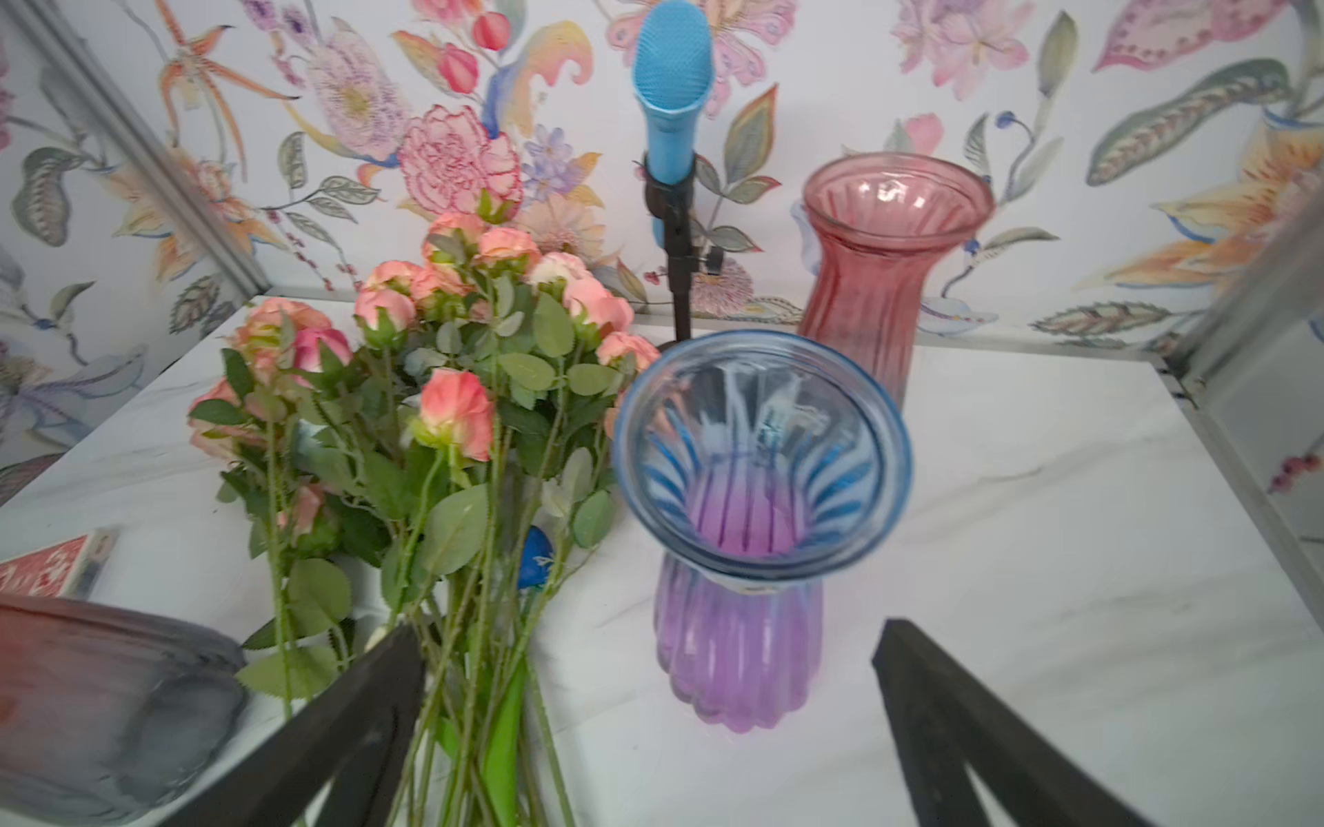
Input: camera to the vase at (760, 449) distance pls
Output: Approximately 20.1 centimetres.
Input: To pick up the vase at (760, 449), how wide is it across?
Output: It's about 7.5 centimetres across.
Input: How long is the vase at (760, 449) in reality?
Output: My estimate is 17.7 centimetres.
